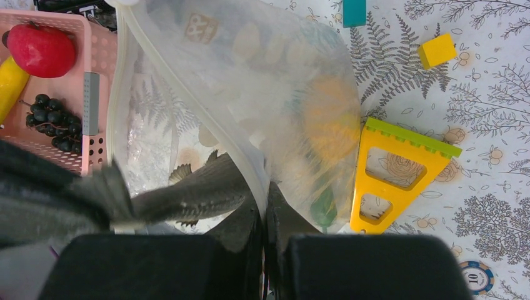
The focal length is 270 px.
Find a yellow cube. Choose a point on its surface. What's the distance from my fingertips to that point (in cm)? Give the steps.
Where the fingertips would meet: at (266, 186), depth ≈ 14.9 cm
Yellow cube: at (437, 51), depth ≈ 26.6 cm
Ahead = object depth − fingertip depth = 26.6 − 14.9 = 11.7 cm
Right of the fingertips ≈ 17.0 cm
Down from the fingertips ≈ -11.9 cm
Total distance = √(ahead² + right² + down²) = √(11.7² + 17.0² + (-11.9)²) = 23.8 cm
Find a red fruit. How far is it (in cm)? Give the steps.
Location: (41, 47)
Opposite edges: (36, 76), (45, 26)
Span in pixels = √((45 − 36)² + (76 − 26)²) = 51 px
Actual span ≈ 7.3 cm
Depth = focal length × actual span ÷ span in pixels = 270 × 7.3 ÷ 51 = 38.6 cm
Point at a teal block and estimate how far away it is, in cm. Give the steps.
Location: (357, 18)
Opposite edges: (343, 14), (366, 14)
Span in pixels = 366 − 343 = 23 px
Actual span ≈ 2.5 cm
Depth = focal length × actual span ÷ span in pixels = 270 × 2.5 ÷ 23 = 29.3 cm
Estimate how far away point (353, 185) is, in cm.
32.6
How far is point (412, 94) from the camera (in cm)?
30.1
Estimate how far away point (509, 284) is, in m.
0.300
